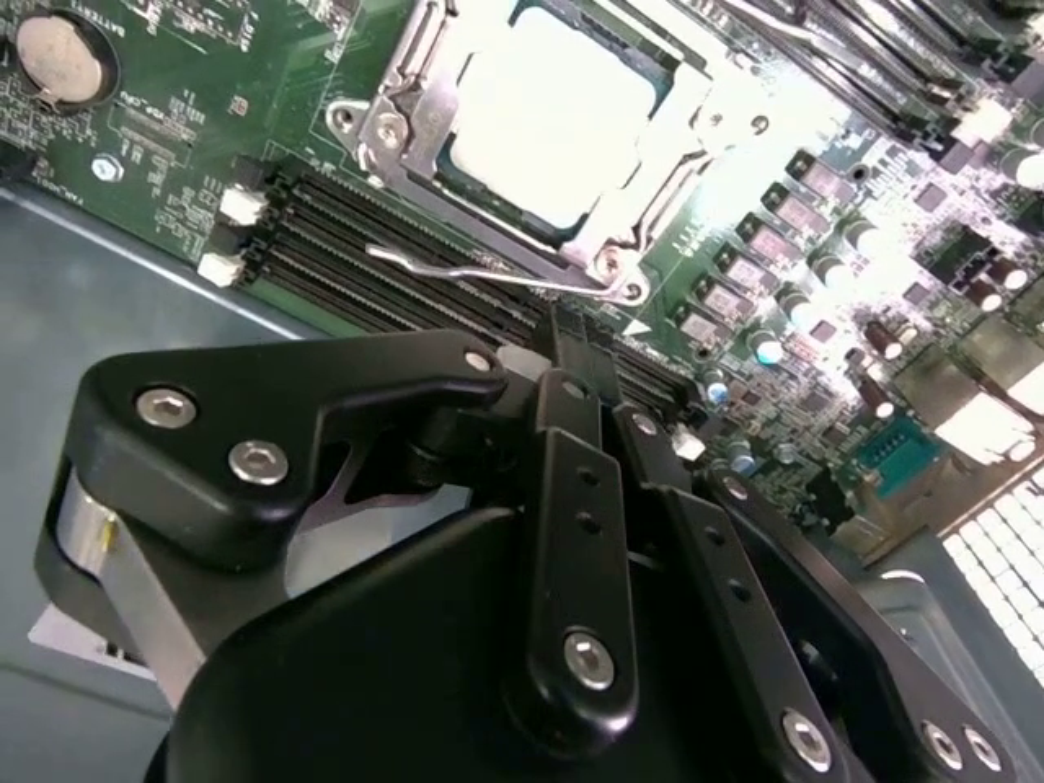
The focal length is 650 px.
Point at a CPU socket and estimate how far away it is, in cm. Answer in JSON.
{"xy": [542, 123], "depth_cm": 16.2}
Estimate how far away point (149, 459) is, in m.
0.07
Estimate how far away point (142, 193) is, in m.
0.18
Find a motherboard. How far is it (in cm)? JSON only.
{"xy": [780, 199], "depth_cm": 17.4}
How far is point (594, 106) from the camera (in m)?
0.16
